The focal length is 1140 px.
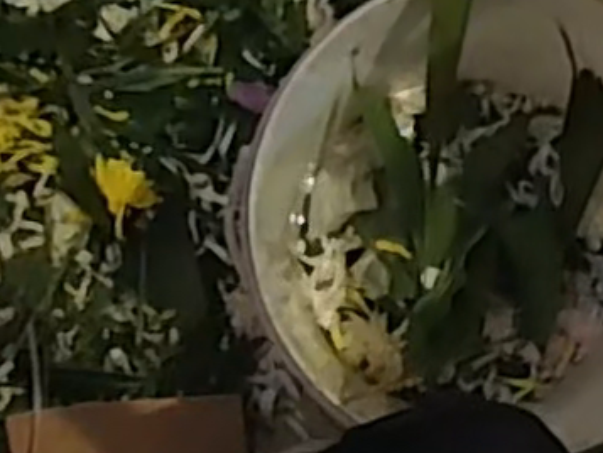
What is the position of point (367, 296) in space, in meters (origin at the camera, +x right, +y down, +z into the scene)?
(0.052, 0.056, 0.903)

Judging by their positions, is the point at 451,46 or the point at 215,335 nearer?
the point at 451,46

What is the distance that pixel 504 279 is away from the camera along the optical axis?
34.98 inches

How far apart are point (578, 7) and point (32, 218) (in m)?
0.506

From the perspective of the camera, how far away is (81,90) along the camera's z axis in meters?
0.984

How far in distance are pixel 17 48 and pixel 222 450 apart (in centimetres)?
38.9

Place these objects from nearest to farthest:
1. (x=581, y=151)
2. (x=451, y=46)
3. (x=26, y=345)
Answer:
1. (x=451, y=46)
2. (x=581, y=151)
3. (x=26, y=345)

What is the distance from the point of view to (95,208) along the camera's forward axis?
3.211ft

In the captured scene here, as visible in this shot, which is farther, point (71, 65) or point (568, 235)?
point (71, 65)

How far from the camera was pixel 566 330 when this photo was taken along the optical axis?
2.935 ft

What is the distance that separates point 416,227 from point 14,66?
1.262 feet

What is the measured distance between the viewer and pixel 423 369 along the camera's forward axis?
0.866 metres

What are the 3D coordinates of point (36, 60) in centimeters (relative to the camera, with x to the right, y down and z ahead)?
(-22.7, -14.2, 99.6)

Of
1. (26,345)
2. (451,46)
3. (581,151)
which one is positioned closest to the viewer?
(451,46)

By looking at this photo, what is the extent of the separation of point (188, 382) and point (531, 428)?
50.5cm

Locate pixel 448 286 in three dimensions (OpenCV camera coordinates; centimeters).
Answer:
(11.5, 4.7, 88.6)

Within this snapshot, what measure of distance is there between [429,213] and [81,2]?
1.191 ft

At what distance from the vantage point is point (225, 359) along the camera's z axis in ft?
3.250

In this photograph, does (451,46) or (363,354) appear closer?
(451,46)

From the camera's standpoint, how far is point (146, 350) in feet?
3.240

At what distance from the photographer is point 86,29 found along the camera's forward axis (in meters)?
0.983

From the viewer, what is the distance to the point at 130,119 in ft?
3.216

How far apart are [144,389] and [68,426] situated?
7.2 cm
